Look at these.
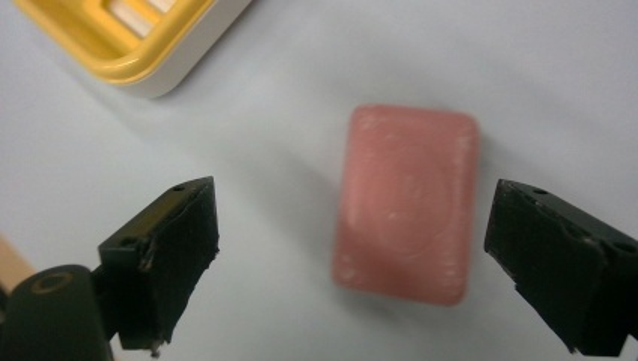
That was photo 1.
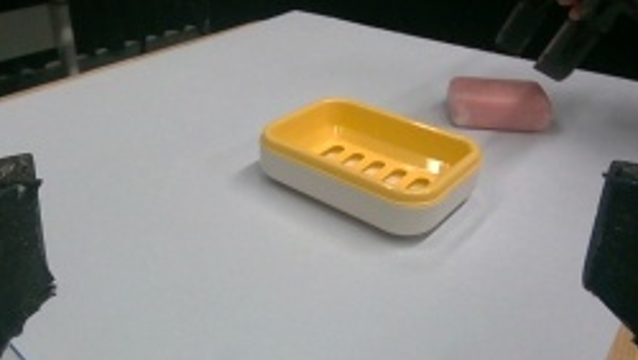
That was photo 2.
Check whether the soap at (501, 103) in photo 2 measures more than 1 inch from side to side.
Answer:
yes
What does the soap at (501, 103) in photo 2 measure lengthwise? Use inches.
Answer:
3.1 inches
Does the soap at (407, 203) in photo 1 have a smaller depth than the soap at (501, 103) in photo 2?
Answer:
yes
